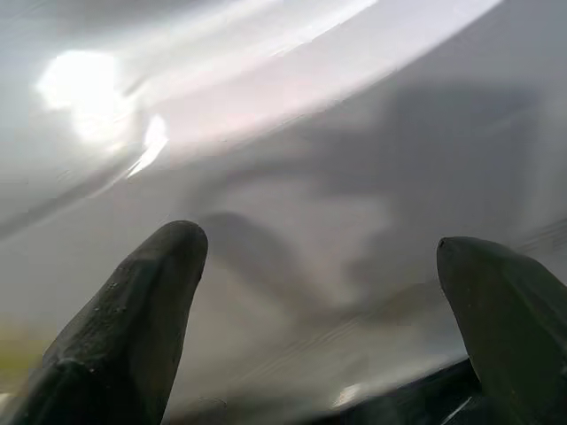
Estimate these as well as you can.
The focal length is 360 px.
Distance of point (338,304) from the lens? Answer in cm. 17.3 centimeters.
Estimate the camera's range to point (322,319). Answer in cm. 17.7 centimeters.
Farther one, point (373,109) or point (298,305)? Point (298,305).
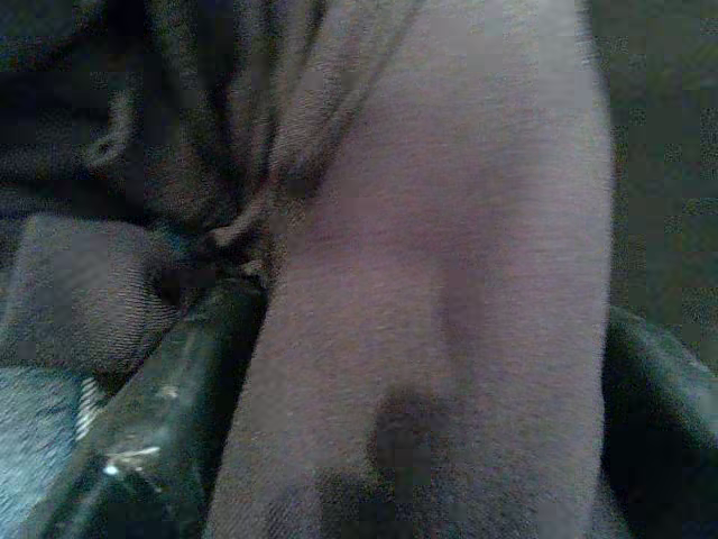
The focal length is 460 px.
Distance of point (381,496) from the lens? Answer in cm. 5.9 centimeters.
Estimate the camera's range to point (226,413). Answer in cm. 6.6 centimeters.
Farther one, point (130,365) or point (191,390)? Point (130,365).
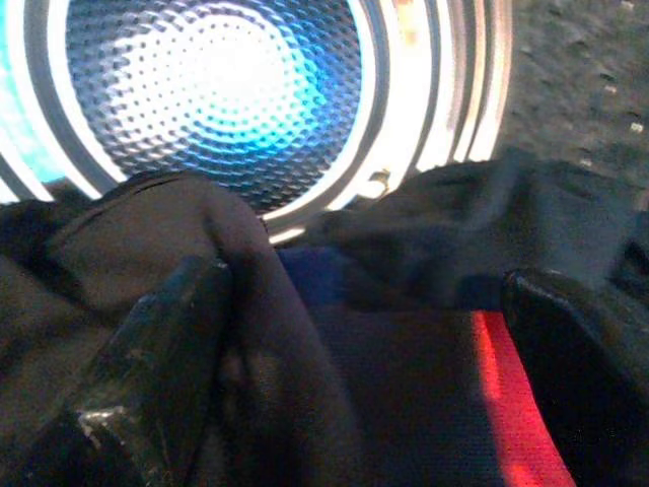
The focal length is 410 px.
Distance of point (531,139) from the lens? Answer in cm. 41.5 centimeters.
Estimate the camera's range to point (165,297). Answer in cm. 7.3 centimeters.
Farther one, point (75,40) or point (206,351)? Point (75,40).
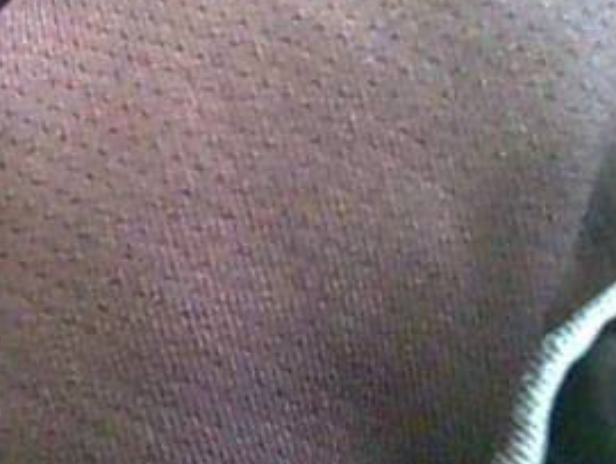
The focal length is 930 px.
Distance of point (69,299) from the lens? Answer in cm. 5.9 centimeters.
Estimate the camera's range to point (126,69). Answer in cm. 6.0 centimeters.
